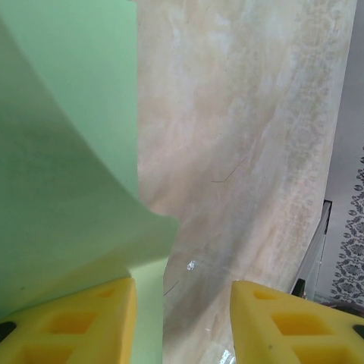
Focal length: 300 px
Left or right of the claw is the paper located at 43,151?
Left

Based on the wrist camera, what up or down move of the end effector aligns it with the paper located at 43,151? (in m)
Up by 0.049 m

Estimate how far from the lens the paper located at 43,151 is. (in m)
0.068 m

